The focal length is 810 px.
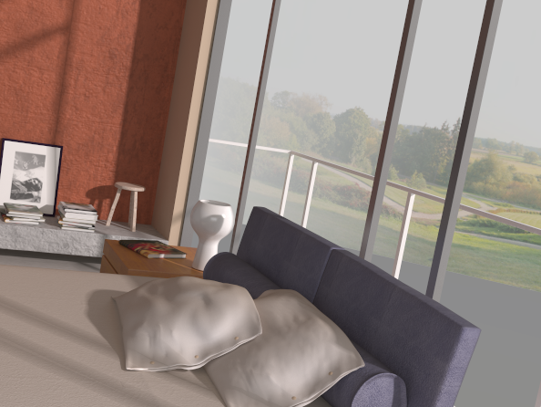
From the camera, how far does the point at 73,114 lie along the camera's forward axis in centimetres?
624

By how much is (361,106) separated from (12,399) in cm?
2104

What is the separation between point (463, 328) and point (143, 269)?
1921mm

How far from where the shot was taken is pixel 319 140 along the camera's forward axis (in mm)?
23077

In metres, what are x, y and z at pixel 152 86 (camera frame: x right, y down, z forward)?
(-0.95, -0.94, 6.43)

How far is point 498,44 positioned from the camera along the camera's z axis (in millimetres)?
21458

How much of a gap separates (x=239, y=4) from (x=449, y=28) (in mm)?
6034

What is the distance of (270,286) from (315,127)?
2012 centimetres

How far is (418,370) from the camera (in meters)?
2.37

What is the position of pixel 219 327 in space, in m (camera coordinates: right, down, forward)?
(-0.17, 0.40, 2.61)

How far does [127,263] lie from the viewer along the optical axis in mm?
3884

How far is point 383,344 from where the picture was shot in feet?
8.36

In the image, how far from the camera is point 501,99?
21545 mm

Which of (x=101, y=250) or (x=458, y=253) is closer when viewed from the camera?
(x=101, y=250)

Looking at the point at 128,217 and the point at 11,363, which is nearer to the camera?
the point at 11,363

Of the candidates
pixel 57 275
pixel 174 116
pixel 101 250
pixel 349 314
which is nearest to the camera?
pixel 349 314

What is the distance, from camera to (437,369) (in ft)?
7.53

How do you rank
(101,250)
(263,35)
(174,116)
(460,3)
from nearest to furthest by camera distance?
(101,250) < (174,116) < (460,3) < (263,35)

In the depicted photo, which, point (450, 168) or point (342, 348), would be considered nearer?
point (342, 348)

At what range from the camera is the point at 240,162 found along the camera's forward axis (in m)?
23.8

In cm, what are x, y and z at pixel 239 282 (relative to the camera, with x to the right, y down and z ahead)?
(-13, 32, 323)

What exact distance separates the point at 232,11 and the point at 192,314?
21749mm

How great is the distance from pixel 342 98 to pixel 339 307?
66.6 ft
